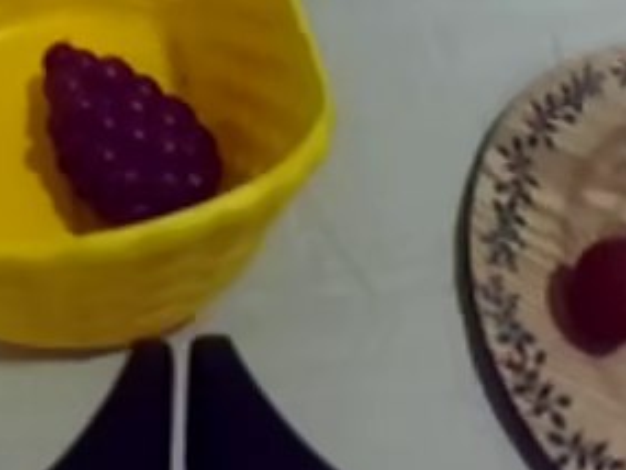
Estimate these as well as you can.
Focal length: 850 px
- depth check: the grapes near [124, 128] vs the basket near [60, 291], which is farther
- the grapes
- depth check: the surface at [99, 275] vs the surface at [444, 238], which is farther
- the surface at [444, 238]
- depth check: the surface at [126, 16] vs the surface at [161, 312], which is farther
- the surface at [126, 16]
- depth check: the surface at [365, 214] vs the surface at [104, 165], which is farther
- the surface at [365, 214]
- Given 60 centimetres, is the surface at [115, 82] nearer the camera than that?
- yes
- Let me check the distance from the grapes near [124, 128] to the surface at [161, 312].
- about 8.6 centimetres
